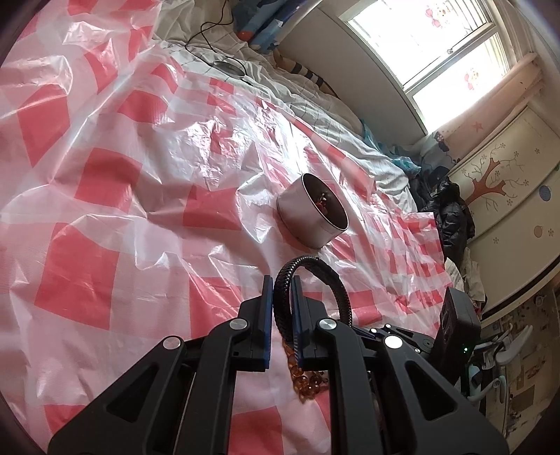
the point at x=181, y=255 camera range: 0.165 meters.
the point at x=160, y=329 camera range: 0.111 meters.
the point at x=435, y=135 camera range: 1.062 meters.
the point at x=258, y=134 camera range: 0.354 meters.
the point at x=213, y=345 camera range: 0.064 meters.
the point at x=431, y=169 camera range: 1.149 meters.
